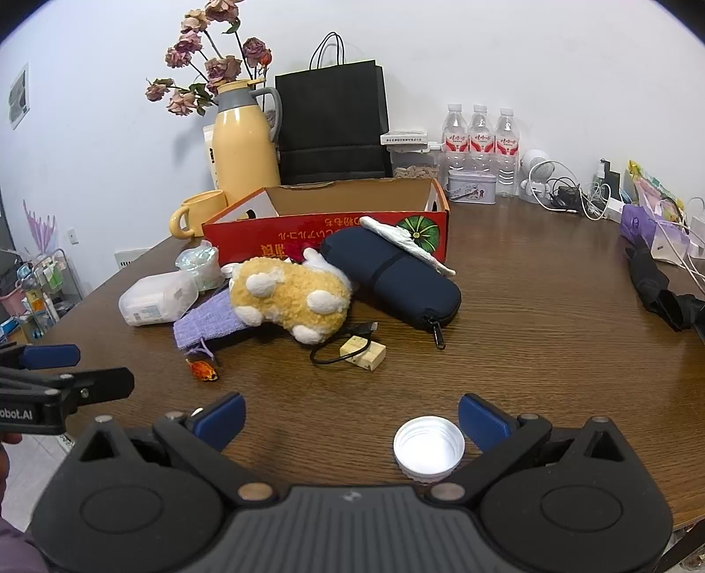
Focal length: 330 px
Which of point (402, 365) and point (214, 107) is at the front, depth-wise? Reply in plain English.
Point (402, 365), it seems.
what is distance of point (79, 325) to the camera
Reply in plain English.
About 36.1 centimetres from the camera.
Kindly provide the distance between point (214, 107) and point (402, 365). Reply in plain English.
94.5 centimetres
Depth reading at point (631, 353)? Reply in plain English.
Close to 22.8 centimetres.
